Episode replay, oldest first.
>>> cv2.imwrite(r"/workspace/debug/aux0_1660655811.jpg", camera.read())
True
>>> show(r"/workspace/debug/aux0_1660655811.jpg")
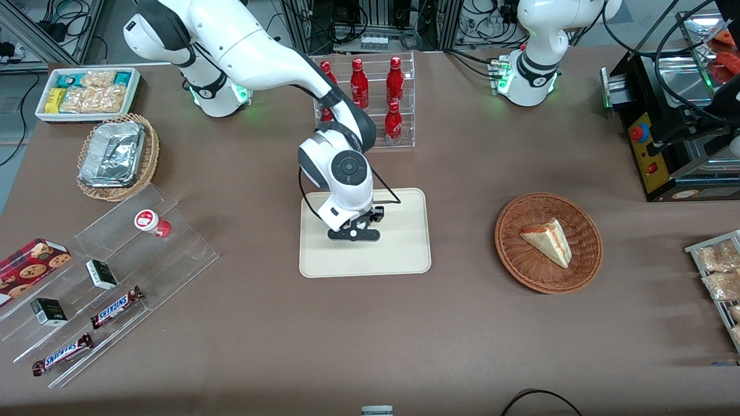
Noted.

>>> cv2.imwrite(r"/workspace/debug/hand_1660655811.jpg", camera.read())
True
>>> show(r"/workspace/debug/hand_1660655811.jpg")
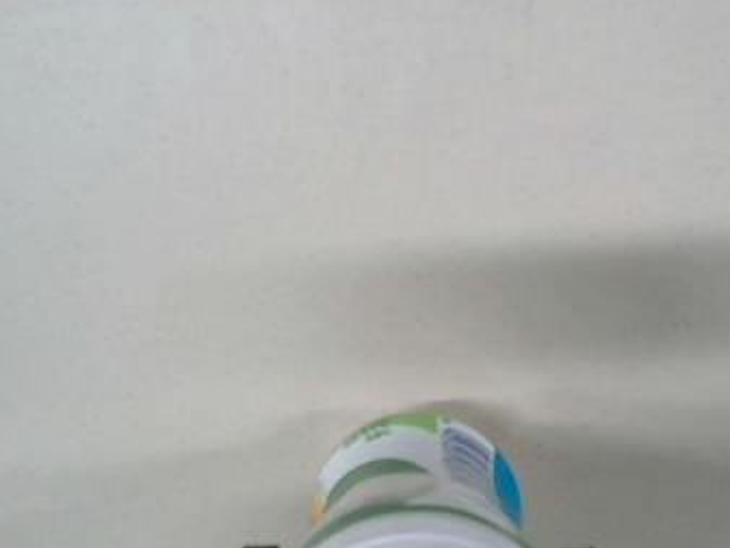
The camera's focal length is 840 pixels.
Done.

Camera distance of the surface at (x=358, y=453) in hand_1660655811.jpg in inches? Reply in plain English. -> The surface at (x=358, y=453) in hand_1660655811.jpg has a depth from the camera of 7.4 inches.
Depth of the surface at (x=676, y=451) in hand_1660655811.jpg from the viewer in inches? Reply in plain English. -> From the lens, the surface at (x=676, y=451) in hand_1660655811.jpg is about 8.7 inches away.
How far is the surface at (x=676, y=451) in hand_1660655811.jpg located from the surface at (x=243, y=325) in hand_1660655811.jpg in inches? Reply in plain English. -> The Euclidean distance from the surface at (x=676, y=451) in hand_1660655811.jpg to the surface at (x=243, y=325) in hand_1660655811.jpg measures 4.8 inches.
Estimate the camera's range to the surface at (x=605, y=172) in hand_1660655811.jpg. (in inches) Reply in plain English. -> The estimated depth of the surface at (x=605, y=172) in hand_1660655811.jpg from the camera is 8.3 inches.
